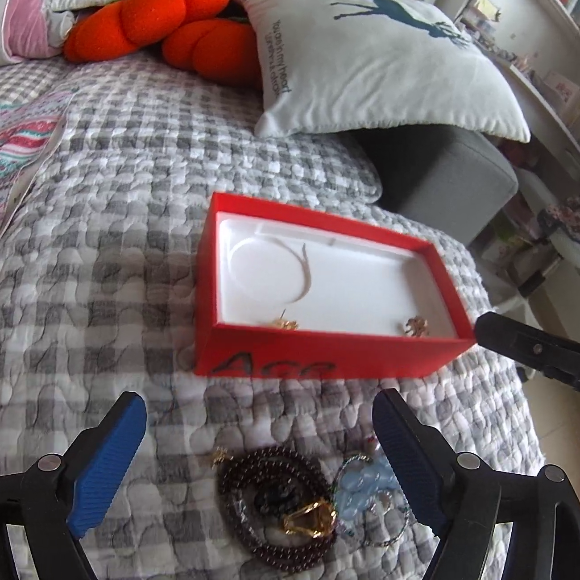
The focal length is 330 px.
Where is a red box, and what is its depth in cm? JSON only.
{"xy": [331, 357], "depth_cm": 17.5}
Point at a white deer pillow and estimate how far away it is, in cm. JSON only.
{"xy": [376, 67], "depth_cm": 31.8}
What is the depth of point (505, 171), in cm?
35.3
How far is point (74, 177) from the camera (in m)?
0.240
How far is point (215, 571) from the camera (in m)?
0.117
